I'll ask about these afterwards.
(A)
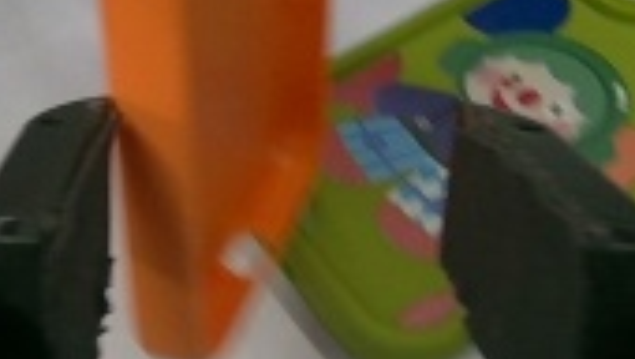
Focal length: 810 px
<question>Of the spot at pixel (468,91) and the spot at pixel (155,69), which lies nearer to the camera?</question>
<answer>Of the spot at pixel (468,91) and the spot at pixel (155,69), the one in front from the camera's view is the spot at pixel (155,69).</answer>
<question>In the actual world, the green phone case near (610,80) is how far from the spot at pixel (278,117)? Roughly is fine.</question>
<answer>The green phone case near (610,80) and the spot at pixel (278,117) sit about 0.09 m from each other.</answer>
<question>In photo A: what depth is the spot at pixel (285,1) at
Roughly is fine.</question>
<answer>The spot at pixel (285,1) is at a depth of 0.16 m.</answer>
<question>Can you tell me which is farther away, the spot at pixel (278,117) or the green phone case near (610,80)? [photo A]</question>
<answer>Given the spot at pixel (278,117) and the green phone case near (610,80), the farther one from the lens is the green phone case near (610,80).</answer>
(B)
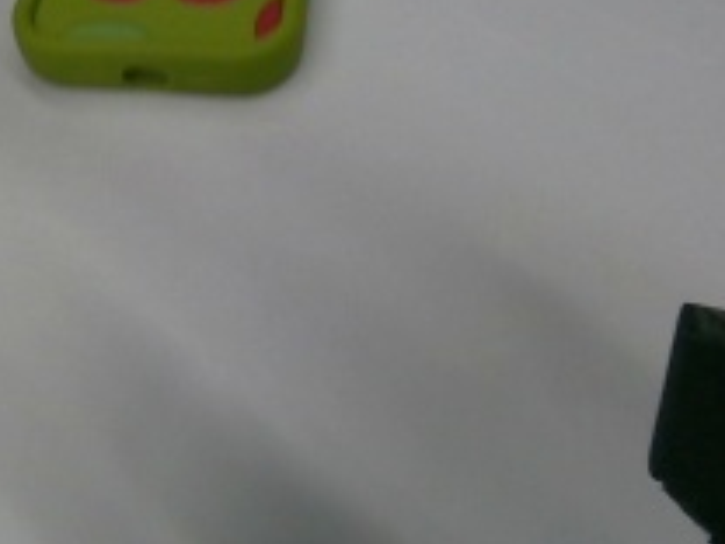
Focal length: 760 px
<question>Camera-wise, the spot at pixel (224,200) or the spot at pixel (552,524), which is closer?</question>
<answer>In the depth comparison of the spot at pixel (224,200) and the spot at pixel (552,524), the closer one is the spot at pixel (552,524).</answer>
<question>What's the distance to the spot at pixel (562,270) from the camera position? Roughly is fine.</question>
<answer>The camera is separated from the spot at pixel (562,270) by 0.17 m.</answer>
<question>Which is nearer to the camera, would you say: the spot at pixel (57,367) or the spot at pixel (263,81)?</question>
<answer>Of the spot at pixel (57,367) and the spot at pixel (263,81), the shallower in depth is the spot at pixel (57,367).</answer>
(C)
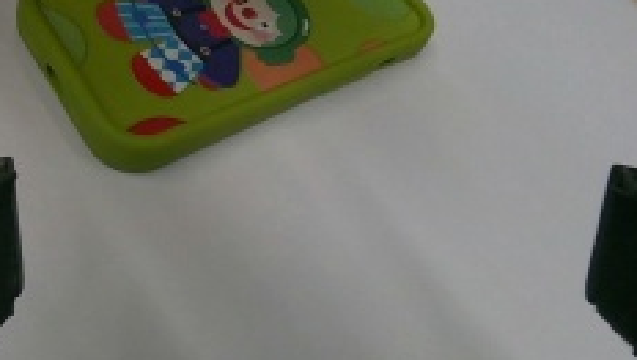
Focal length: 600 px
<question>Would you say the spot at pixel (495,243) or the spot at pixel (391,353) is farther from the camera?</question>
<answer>Measured from the camera, the farther of the spot at pixel (495,243) and the spot at pixel (391,353) is the spot at pixel (495,243).</answer>
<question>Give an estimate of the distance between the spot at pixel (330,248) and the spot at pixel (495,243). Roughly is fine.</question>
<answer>The real-world distance between the spot at pixel (330,248) and the spot at pixel (495,243) is approximately 0.06 m.</answer>
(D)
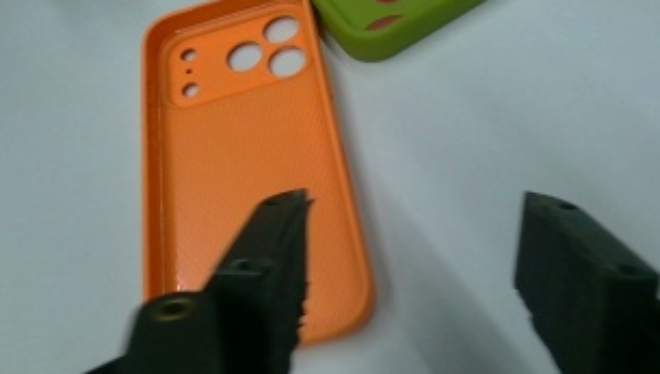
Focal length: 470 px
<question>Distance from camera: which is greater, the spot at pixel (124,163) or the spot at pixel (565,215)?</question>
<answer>As for the spot at pixel (124,163) and the spot at pixel (565,215), the farther away is the spot at pixel (124,163).</answer>
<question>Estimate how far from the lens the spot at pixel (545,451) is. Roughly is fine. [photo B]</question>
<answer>Seen from the camera, the spot at pixel (545,451) lies at a depth of 0.16 m.</answer>
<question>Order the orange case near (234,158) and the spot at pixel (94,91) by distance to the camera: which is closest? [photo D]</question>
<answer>For the orange case near (234,158) versus the spot at pixel (94,91), closer to the camera is the orange case near (234,158).</answer>
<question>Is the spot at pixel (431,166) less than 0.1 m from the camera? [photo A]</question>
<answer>no</answer>
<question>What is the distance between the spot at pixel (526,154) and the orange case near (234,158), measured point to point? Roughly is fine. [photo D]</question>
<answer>The segment joining the spot at pixel (526,154) and the orange case near (234,158) has a length of 0.11 m.</answer>
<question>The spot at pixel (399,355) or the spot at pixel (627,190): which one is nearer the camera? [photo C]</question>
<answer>Of the spot at pixel (399,355) and the spot at pixel (627,190), the lower depth value goes to the spot at pixel (627,190).</answer>
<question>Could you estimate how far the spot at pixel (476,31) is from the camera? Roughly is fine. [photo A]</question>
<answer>The z-distance from the camera to the spot at pixel (476,31) is 0.22 m.</answer>
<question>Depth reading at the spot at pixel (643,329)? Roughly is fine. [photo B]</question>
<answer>The z-distance from the camera to the spot at pixel (643,329) is 0.17 m.</answer>
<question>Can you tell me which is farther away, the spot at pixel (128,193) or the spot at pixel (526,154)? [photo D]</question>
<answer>Between the spot at pixel (128,193) and the spot at pixel (526,154), the one lying at greater depth is the spot at pixel (128,193).</answer>
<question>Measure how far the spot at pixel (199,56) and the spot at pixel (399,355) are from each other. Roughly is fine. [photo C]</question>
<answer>The 3D distance between the spot at pixel (199,56) and the spot at pixel (399,355) comes to 0.11 m.</answer>
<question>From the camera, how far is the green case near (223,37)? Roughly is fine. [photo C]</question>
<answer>In camera coordinates, the green case near (223,37) has a depth of 0.20 m.</answer>
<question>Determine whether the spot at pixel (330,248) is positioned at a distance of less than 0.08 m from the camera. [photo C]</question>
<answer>no</answer>
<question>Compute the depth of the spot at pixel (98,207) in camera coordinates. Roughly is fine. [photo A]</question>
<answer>From the lens, the spot at pixel (98,207) is about 0.09 m away.</answer>
